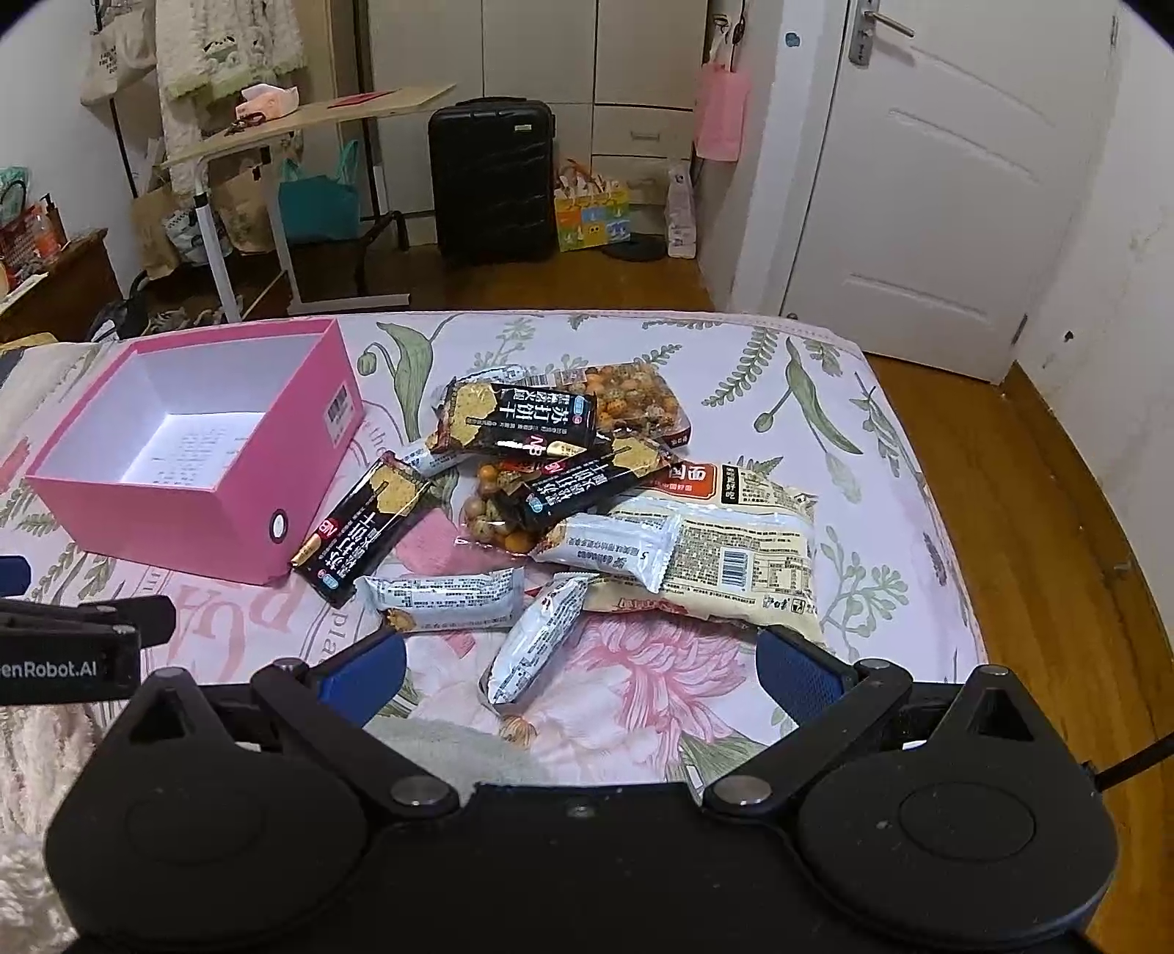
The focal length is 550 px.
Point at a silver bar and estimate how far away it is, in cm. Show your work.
Position in the image: (536, 646)
Opposite edges: (486, 702), (585, 573)
Size in the image = √((585 − 486)² + (702 − 573)²) = 163 px
Real size ≈ 9.5 cm
Distance from the camera = focal length × real size ÷ size in the image = 550 × 9.5 ÷ 163 = 32.1 cm
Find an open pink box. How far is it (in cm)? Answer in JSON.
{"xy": [198, 525], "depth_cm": 31.4}
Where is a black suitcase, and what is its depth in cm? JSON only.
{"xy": [491, 180], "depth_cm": 139.1}
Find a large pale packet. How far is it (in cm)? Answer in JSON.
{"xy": [734, 558], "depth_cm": 34.8}
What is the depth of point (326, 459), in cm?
42.6
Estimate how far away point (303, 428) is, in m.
0.384
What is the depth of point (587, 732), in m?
0.313
